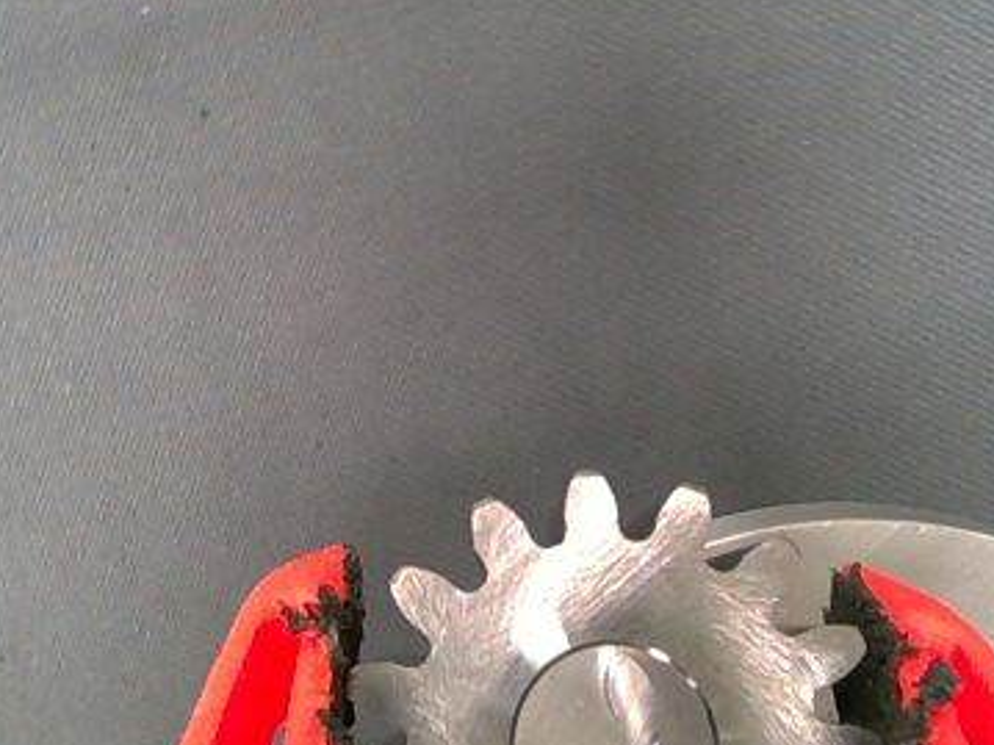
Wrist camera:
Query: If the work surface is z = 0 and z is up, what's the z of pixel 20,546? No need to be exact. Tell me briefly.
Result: Pixel 20,546 is 0 cm above the work surface.
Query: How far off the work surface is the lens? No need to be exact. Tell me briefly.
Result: The lens's height over the work surface is 14 cm.
